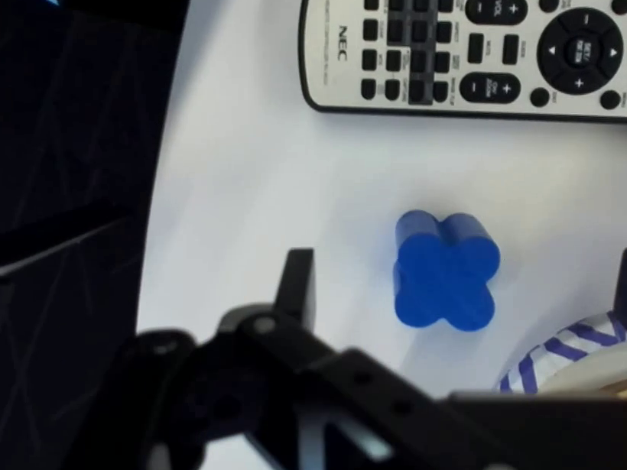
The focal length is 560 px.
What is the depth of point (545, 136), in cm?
22.7
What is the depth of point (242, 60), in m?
0.23
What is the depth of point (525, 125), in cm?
22.7
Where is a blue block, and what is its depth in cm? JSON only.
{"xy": [447, 264], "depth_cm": 19.8}
